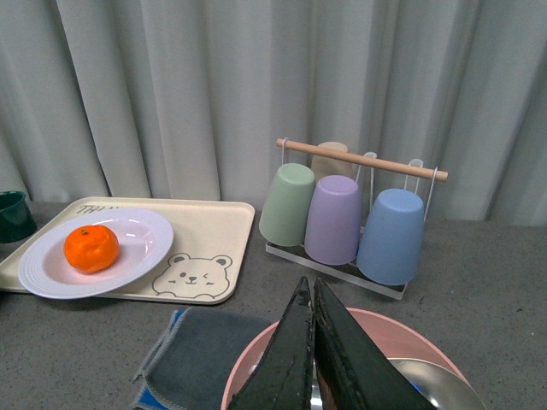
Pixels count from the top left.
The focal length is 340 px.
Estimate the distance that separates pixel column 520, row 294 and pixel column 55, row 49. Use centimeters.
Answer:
Roughly 81.8 centimeters.
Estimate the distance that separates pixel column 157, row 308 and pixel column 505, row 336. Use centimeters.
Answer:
Roughly 45.9 centimeters.
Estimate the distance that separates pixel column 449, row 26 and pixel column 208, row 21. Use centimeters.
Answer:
Roughly 36.5 centimeters.
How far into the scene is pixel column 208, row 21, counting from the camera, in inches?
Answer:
Somewhere near 20.8 inches.
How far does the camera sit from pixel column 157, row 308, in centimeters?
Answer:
The camera is 47.2 centimeters from pixel column 157, row 308.
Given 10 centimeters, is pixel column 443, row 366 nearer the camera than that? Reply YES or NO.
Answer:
NO
